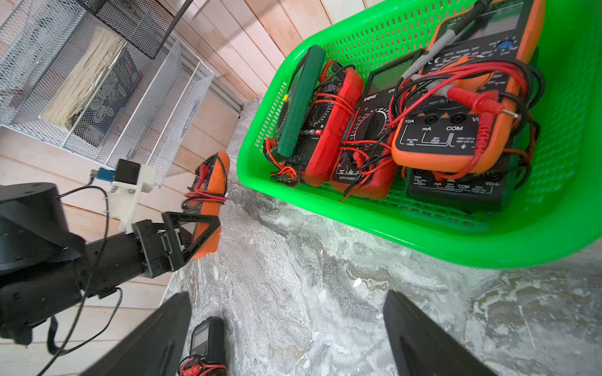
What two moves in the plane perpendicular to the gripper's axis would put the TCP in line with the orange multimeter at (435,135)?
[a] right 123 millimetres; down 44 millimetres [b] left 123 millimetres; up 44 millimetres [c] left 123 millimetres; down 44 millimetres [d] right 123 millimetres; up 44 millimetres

d

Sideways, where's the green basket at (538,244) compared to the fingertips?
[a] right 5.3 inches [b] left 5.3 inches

a

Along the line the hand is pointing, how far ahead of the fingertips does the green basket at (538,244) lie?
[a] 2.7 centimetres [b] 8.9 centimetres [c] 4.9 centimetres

a

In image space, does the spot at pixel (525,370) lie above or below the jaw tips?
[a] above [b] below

b

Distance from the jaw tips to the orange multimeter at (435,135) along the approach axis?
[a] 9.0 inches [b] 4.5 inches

b

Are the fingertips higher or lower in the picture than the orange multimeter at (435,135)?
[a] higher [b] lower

b

